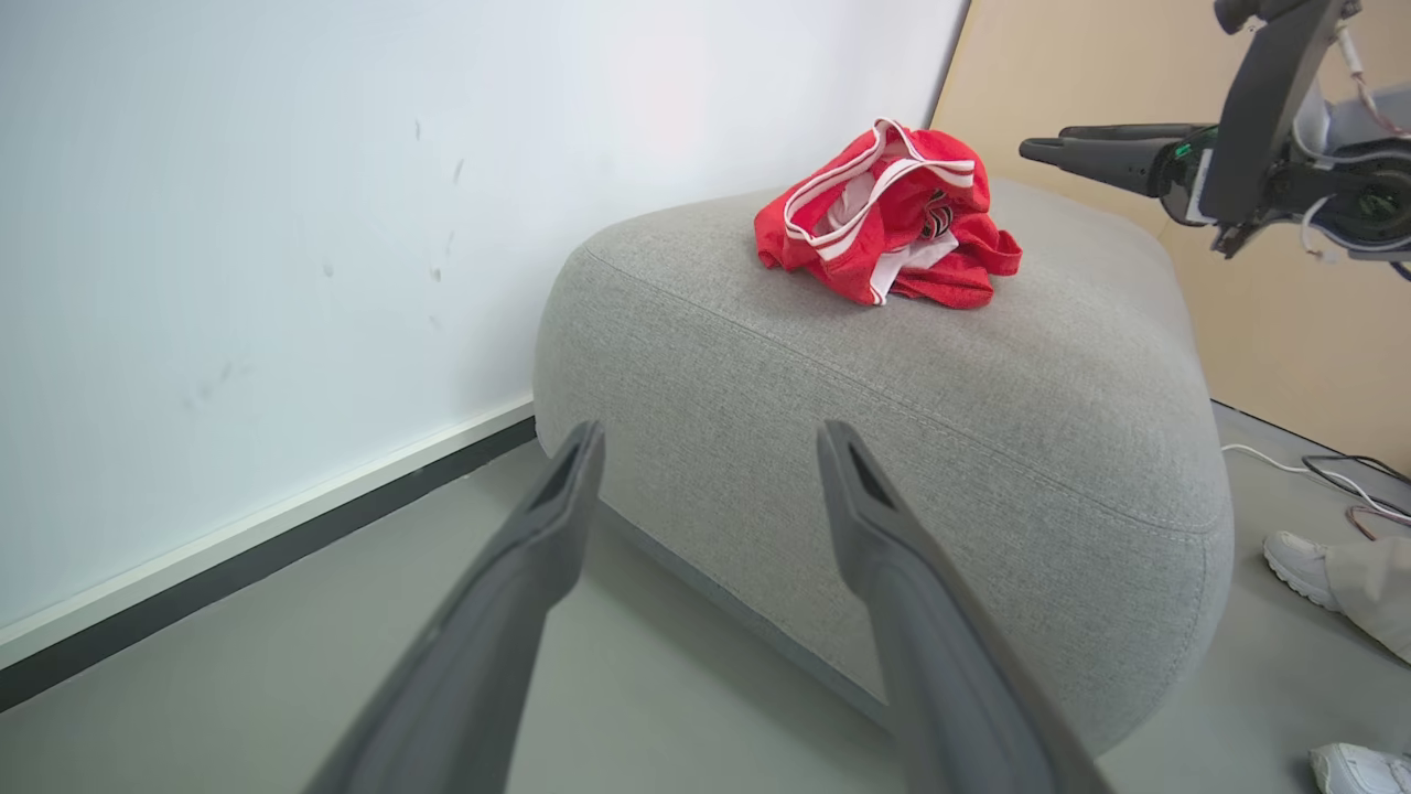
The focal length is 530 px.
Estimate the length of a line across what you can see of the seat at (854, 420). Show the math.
True span ≈ 52.1 cm
Endpoints: (536, 344), (1232, 512)
Span in pixels = √((1232 − 536)² + (512 − 344)²) = 716 px
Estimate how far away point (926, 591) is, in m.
0.076
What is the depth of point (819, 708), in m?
0.490
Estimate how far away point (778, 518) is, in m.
0.386
